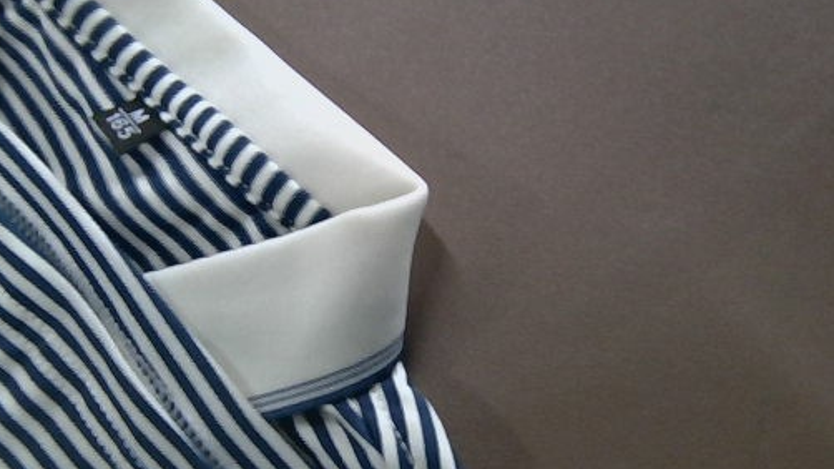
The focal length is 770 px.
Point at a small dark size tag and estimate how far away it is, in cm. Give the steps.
Position in the image: (130, 123)
Endpoints: (106, 135), (151, 110)
Span in the image = sqrt((151 - 106)**2 + (135 - 110)**2) = 51 px
Real span ~ 1.3 cm
Depth = focal length * real span / span in the image = 770 * 1.3 / 51 = 19.6 cm
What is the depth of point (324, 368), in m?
0.173
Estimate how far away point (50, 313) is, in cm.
19.0
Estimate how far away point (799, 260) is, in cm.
16.7
